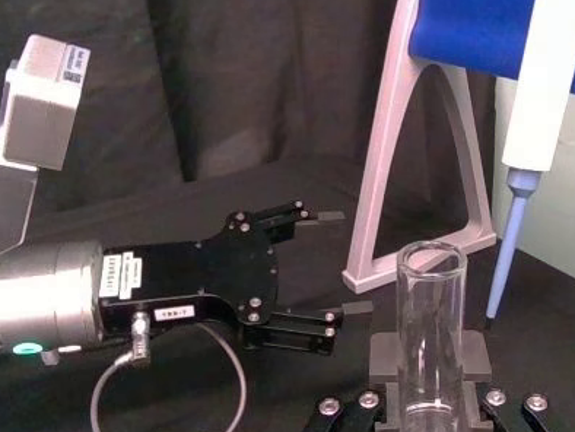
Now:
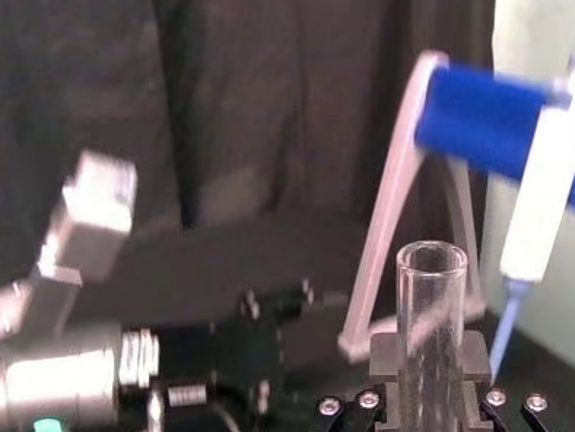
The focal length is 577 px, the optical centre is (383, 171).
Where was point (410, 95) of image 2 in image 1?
[403, 2]
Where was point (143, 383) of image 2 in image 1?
[125, 297]
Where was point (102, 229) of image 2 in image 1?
[47, 104]
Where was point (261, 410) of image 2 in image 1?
[252, 321]
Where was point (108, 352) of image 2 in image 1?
[86, 269]
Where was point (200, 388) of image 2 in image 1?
[188, 308]
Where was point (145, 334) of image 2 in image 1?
[127, 254]
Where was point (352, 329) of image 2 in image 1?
[356, 263]
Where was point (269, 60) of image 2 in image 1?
[259, 2]
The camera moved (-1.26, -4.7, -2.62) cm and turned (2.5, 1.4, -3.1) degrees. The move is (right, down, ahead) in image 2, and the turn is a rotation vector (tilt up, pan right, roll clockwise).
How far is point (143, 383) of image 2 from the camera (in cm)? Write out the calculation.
In image 1: (125, 297)
Lens distortion: small
Corrected for the turn = (125, 297) rotated by (-2.5, -1.4, 3.1) degrees = (98, 310)
Parallax in y = 310 - 383 = -73 px
Pixels from centre = 310 - 171 = 139 px
Depth = (focal length * move down - pixels from centre * move ahead) / parallax = (577 * (-4.7) - 139 * (-2.62)) / (-73) = (-2711.9 - (-364.18)) / (-73) = -2347.72 / (-73) = 32.2 cm
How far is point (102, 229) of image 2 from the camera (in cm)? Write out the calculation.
In image 1: (47, 104)
Lens distortion: small
Corrected for the turn = (47, 104) rotated by (-2.5, -1.4, 3.1) degrees = (33, 110)
Parallax in y = 110 - 229 = -119 px
Pixels from centre = 110 - 171 = -61 px
Depth = (focal length * move down - pixels from centre * move ahead) / parallax = (577 * (-4.7) - (-61) * (-2.62)) / (-119) = (-2711.9 - 159.82) / (-119) = -2871.72 / (-119) = 24.1 cm
